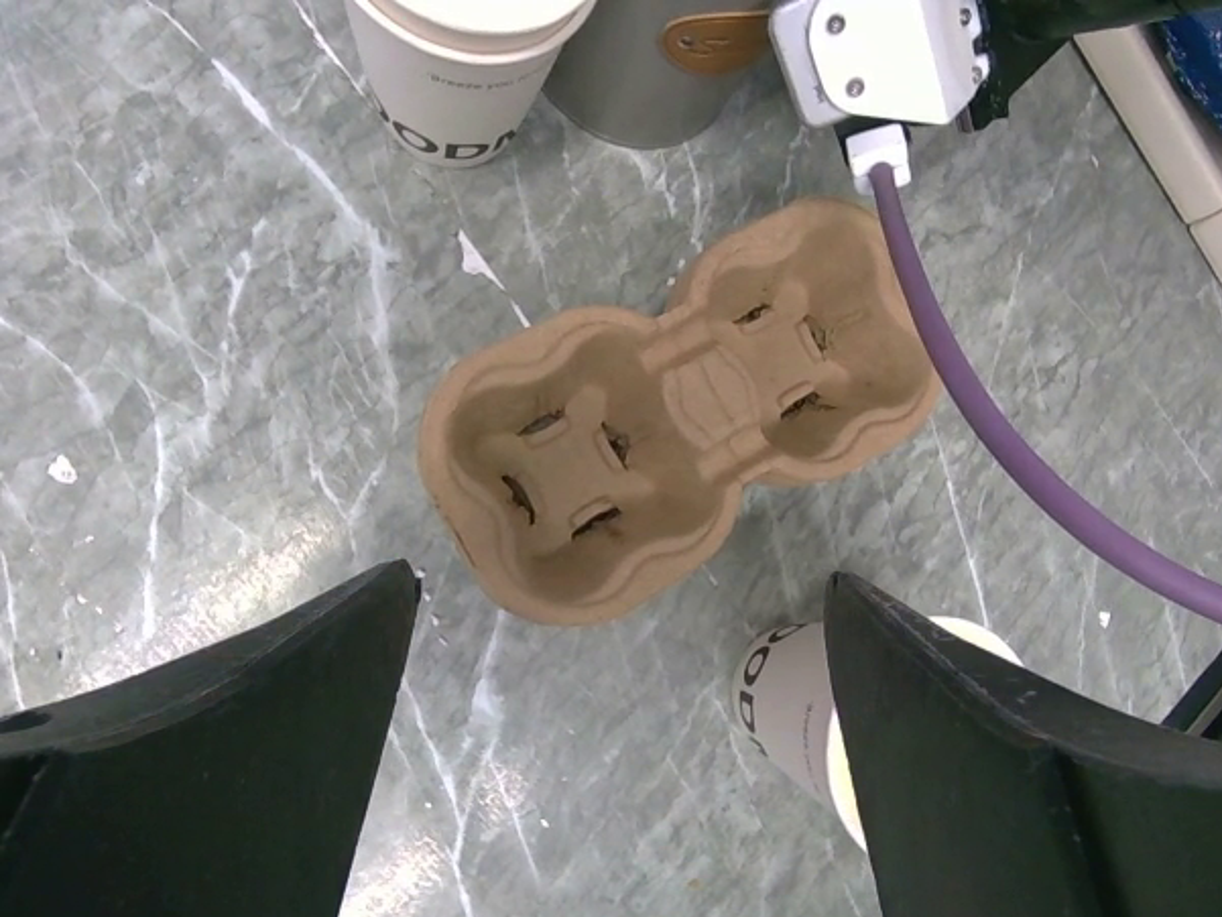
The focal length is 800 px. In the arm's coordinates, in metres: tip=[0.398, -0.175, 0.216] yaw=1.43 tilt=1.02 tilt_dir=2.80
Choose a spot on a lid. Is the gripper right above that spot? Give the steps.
Lid: pixel (531, 29)
Going straight down, the gripper lands at: (517, 583)
Error right in the image ≈ -0.009 m
Error up in the image ≈ 0.159 m
Image right, in the arm's axes = (cos(yaw), sin(yaw)) = (cos(1.43), sin(1.43)) = (0.140, 0.990)
Image up, in the arm's axes = (-sin(yaw), cos(yaw)) = (-0.990, 0.140)
Move = error right · image right + error up · image up = -0.009 · (0.140, 0.990) + 0.159 · (-0.990, 0.140) = (-0.159, 0.013) m
New position = tip + move = (0.398, -0.175) + (-0.159, 0.013) = (0.239, -0.162) m
Distance to move = √((-0.159)² + 0.013²) = 0.160 m
Lined up (within 0.02 m)? 0.160 ≥ 0.02, so no
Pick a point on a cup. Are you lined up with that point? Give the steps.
Cup: pixel (458, 70)
Going straight down, the gripper lands at: (517, 583)
Error right in the image ≈ -0.029 m
Error up in the image ≈ 0.156 m
Image right, in the arm's axes = (cos(yaw), sin(yaw)) = (cos(1.43), sin(1.43)) = (0.140, 0.990)
Image up, in the arm's axes = (-sin(yaw), cos(yaw)) = (-0.990, 0.140)
Move = error right · image right + error up · image up = -0.029 · (0.140, 0.990) + 0.156 · (-0.990, 0.140) = (-0.159, -0.007) m
New position = tip + move = (0.398, -0.175) + (-0.159, -0.007) = (0.239, -0.182) m
Distance to move = √((-0.159)² + (-0.007)²) = 0.159 m
Lined up (within 0.02 m)? 0.159 ≥ 0.02, so no
